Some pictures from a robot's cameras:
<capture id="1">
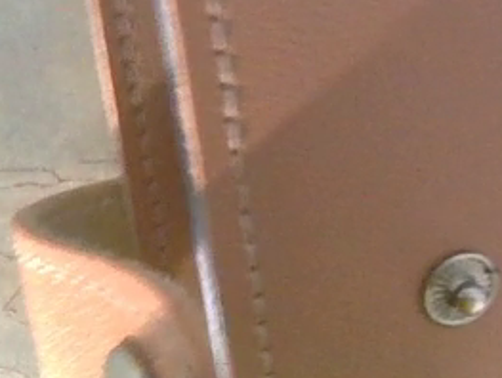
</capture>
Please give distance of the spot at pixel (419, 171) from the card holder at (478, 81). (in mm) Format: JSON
{"answer_mm": 12}
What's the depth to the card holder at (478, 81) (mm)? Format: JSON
{"answer_mm": 83}
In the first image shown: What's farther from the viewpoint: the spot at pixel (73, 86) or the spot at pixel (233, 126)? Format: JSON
{"answer": "spot at pixel (73, 86)"}
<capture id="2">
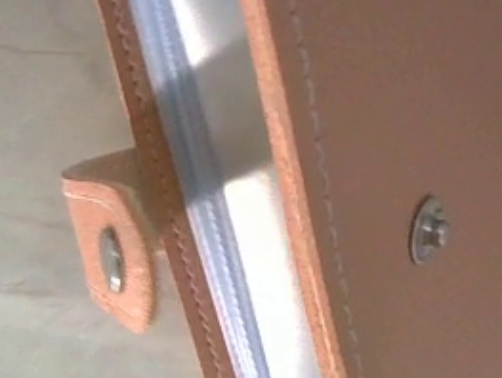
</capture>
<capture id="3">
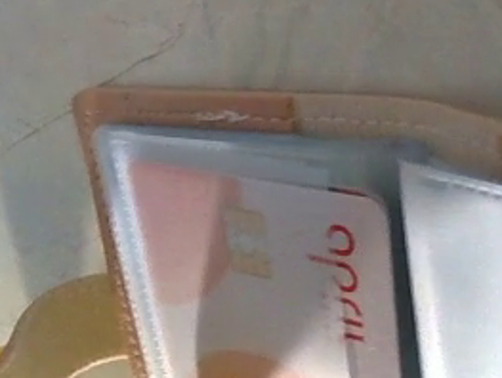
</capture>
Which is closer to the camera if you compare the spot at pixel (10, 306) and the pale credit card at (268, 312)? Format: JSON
{"answer": "pale credit card at (268, 312)"}
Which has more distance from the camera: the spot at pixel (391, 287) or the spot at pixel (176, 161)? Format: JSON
{"answer": "spot at pixel (176, 161)"}
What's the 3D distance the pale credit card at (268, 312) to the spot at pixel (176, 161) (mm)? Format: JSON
{"answer_mm": 29}
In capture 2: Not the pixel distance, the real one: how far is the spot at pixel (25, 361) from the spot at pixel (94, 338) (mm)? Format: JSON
{"answer_mm": 16}
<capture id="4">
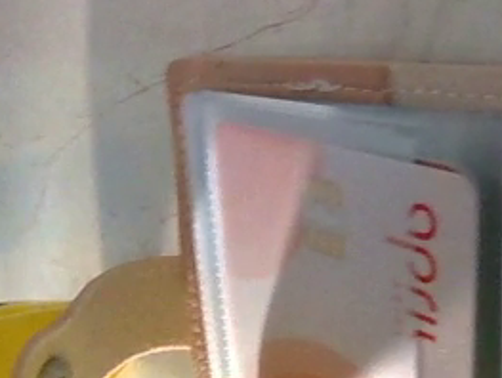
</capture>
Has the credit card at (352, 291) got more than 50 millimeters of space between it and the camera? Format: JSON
{"answer": true}
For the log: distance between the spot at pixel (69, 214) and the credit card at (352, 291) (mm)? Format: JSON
{"answer_mm": 127}
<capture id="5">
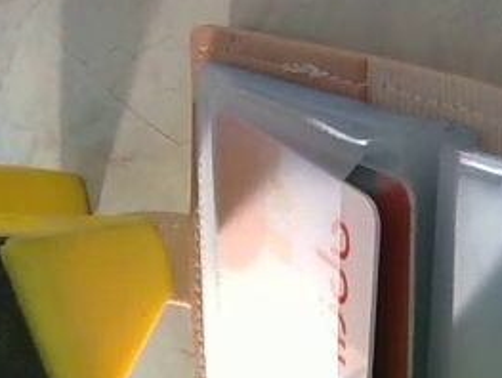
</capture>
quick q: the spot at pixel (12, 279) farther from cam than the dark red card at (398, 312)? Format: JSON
{"answer": true}
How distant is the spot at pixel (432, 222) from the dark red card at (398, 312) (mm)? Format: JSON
{"answer_mm": 12}
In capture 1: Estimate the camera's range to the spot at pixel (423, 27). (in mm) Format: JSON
{"answer_mm": 80}
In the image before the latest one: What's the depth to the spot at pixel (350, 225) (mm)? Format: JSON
{"answer_mm": 104}
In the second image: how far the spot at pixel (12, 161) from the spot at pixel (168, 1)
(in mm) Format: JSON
{"answer_mm": 52}
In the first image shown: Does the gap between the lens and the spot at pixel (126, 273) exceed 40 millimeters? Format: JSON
{"answer": true}
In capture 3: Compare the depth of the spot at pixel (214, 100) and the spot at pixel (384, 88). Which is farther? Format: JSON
{"answer": "spot at pixel (214, 100)"}
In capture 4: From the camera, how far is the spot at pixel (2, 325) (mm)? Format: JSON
{"answer_mm": 193}
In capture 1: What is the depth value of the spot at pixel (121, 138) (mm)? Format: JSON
{"answer_mm": 96}
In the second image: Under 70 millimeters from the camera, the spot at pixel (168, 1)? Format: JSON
{"answer": false}
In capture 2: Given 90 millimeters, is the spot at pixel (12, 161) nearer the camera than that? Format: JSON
{"answer": false}
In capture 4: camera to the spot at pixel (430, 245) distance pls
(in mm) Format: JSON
{"answer_mm": 94}
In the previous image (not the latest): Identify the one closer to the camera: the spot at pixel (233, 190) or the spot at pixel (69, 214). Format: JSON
{"answer": "spot at pixel (233, 190)"}
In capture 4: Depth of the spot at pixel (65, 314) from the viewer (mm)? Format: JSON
{"answer_mm": 139}
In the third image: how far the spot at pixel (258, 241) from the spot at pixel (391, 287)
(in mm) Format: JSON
{"answer_mm": 24}
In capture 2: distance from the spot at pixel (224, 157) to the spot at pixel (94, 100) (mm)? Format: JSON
{"answer_mm": 40}
